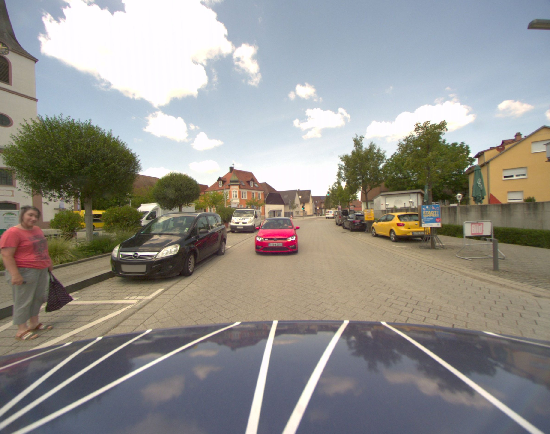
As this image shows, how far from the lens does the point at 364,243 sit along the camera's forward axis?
11252 millimetres

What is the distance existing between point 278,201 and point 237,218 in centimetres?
4462

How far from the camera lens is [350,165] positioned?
14.7 meters

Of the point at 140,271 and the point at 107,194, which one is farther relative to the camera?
the point at 107,194

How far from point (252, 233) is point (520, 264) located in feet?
45.5

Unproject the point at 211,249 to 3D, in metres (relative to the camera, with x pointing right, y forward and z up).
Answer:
(-1.97, 6.50, -1.01)

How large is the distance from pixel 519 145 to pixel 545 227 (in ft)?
86.6

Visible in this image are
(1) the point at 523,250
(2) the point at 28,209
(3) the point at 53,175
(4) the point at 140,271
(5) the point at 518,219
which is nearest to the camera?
(4) the point at 140,271

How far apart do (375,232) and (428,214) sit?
442 centimetres

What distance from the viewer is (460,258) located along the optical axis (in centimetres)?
695

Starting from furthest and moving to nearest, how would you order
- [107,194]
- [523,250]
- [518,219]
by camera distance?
[518,219]
[523,250]
[107,194]

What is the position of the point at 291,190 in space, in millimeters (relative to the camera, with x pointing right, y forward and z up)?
(5773, 71607, 8902)

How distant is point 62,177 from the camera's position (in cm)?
634

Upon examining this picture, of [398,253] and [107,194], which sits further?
[398,253]

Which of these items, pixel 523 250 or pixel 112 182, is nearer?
pixel 112 182

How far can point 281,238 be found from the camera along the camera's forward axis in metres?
7.72

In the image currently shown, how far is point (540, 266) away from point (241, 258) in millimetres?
8730

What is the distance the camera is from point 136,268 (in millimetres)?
4292

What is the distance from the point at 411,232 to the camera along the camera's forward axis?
31.5 feet

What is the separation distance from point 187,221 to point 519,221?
12951 millimetres

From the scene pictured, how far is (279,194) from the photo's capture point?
6150cm

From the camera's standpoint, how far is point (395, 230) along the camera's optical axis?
10004 millimetres

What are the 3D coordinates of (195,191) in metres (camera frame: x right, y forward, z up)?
(-5.31, 14.12, 1.72)
